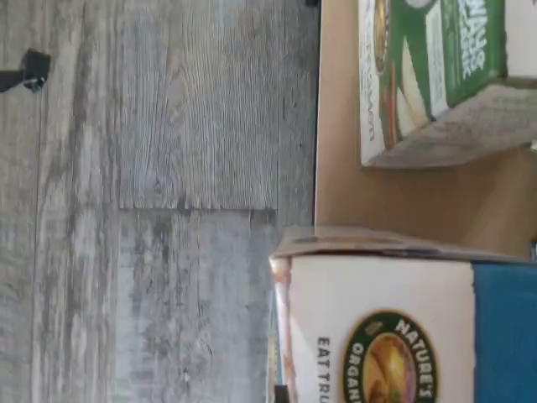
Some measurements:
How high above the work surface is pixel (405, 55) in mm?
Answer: 127 millimeters
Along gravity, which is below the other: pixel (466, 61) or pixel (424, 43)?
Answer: pixel (424, 43)
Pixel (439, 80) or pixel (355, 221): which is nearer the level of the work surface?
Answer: pixel (355, 221)
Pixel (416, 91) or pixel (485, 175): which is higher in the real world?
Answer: pixel (416, 91)
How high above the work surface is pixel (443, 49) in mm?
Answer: 170 millimeters
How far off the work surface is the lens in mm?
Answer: 339 millimeters
